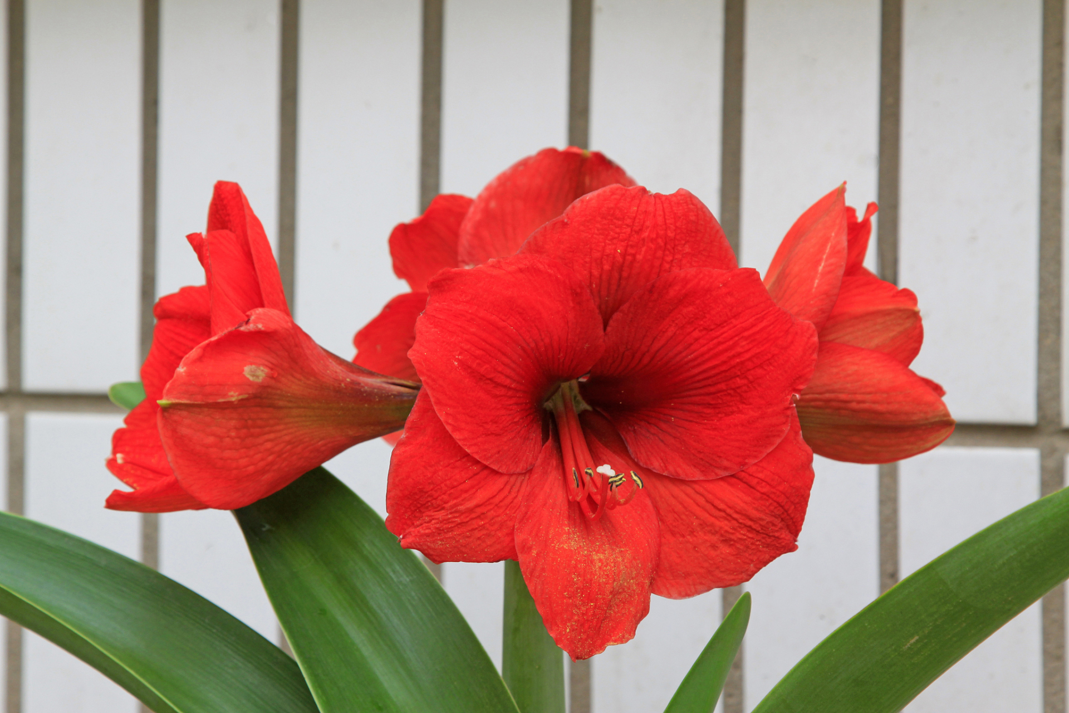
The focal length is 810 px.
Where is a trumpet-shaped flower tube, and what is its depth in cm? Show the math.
Position in the image: (239, 400)
Opposite edges: (210, 506), (254, 214)
Apparent size = sqrt((254 - 210)^2 + (506 - 214)^2) = 295 px
Real size: about 12.0 cm
Distance from the camera = focal length * real size / apparent size = 810 * 12.0 / 295 = 32.9 cm
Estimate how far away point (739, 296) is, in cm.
32.2
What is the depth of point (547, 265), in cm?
31.3
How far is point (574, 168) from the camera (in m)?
0.391
